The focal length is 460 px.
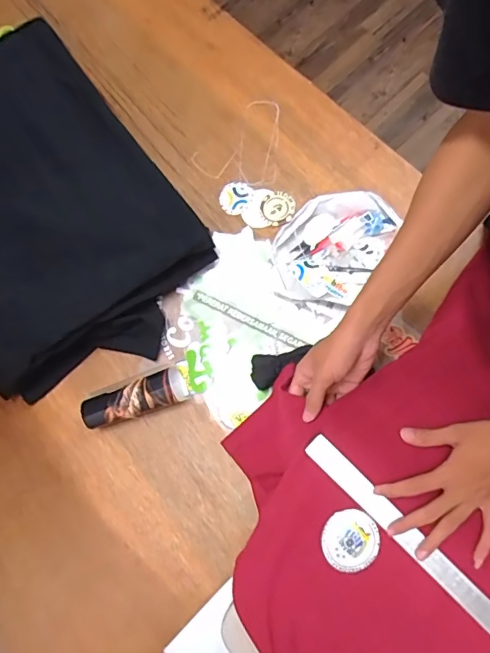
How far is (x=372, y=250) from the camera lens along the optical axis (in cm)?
66.2

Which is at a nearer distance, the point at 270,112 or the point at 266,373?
the point at 266,373

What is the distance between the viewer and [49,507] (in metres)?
0.690

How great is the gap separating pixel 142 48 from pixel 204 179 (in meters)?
0.281

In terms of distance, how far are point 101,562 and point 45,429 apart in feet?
0.660

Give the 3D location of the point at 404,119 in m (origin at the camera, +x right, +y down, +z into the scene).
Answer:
(0.572, -0.736, 1.565)

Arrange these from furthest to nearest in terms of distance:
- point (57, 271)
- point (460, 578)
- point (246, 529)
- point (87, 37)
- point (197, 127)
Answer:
point (87, 37) > point (197, 127) > point (57, 271) > point (246, 529) > point (460, 578)

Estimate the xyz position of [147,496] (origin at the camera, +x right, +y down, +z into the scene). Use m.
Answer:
(-0.129, 0.236, 0.667)

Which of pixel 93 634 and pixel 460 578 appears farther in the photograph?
pixel 93 634

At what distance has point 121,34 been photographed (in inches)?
33.20

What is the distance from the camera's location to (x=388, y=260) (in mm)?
485

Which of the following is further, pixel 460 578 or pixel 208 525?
pixel 208 525

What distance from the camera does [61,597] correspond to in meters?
0.669

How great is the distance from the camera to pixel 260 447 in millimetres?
632

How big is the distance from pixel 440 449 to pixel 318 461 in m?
0.139

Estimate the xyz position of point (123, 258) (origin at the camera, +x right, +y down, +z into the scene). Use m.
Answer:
(-0.158, -0.093, 0.654)

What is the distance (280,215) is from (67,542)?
22.03 inches

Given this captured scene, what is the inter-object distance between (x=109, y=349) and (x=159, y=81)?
0.467 metres

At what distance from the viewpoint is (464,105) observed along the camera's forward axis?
0.379m

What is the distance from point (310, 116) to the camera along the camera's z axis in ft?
2.503

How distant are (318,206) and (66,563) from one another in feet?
2.010

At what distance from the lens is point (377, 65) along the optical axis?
1.609 meters

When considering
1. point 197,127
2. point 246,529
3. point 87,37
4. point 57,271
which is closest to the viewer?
point 246,529
